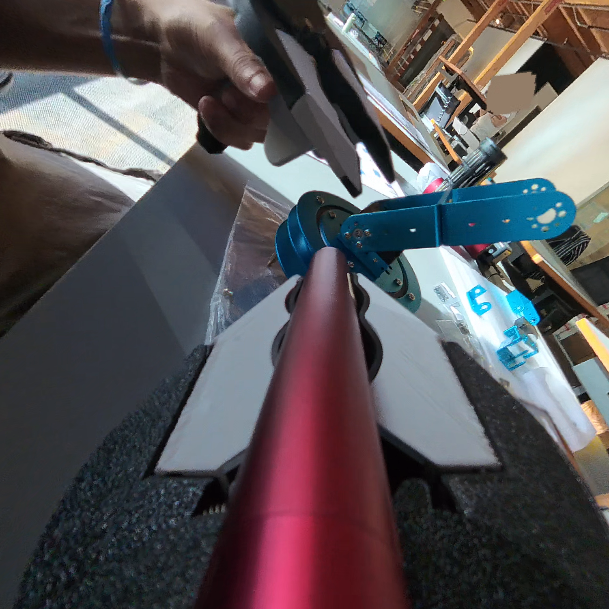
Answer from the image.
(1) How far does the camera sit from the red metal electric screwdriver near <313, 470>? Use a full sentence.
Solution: The estimated depth of the red metal electric screwdriver near <313, 470> from the camera is 5.0 cm.
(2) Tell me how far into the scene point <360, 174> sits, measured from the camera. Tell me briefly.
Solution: The photo places point <360, 174> at a depth of 21.0 cm.
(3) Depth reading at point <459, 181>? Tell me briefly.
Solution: The camera's distance to point <459, 181> comes out to 59.6 cm.
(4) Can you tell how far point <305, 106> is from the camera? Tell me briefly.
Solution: In camera coordinates, point <305, 106> has a depth of 19.6 cm.
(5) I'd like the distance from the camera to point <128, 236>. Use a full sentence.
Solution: The estimated depth of point <128, 236> from the camera is 22.9 cm.
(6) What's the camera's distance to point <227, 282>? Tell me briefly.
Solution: Measured from the camera, point <227, 282> is 25.2 cm away.
